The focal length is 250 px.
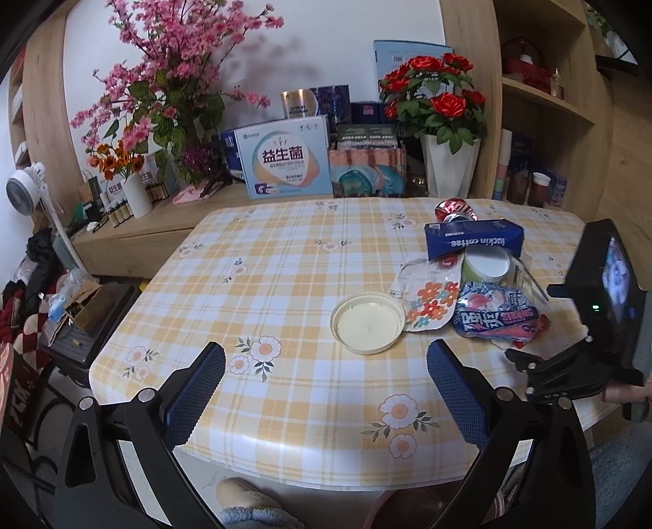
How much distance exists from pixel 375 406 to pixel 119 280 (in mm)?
1415

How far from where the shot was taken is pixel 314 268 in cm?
40.9

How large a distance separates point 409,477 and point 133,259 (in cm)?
118.3

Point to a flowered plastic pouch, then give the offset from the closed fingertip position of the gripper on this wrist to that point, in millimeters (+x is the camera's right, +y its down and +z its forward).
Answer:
[430,303], offset (130, 6, 156)

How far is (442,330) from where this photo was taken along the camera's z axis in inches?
11.22

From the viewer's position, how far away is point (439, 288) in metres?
0.294

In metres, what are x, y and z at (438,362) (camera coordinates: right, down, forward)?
(0.051, 0.041, 0.099)

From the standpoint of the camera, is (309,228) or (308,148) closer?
(309,228)

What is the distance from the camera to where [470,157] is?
0.527m

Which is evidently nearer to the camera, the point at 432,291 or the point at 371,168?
the point at 432,291

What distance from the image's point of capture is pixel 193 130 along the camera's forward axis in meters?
0.773

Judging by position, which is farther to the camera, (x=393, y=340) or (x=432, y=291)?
(x=432, y=291)

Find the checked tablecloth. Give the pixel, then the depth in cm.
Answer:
(285, 265), 42.3 cm

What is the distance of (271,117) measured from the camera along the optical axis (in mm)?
837

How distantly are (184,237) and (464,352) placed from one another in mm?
835

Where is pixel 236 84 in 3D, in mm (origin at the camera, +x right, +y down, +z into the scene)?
(-346, -738, 747)

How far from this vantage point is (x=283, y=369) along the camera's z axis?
0.883 ft

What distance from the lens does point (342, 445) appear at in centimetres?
19.5

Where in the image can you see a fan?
(25, 195)

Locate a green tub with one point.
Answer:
[487,267]

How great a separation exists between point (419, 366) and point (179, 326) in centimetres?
33.7

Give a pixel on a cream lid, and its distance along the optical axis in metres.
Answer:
[368,322], 0.310 metres

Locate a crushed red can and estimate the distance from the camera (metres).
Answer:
(454, 210), 0.448 metres
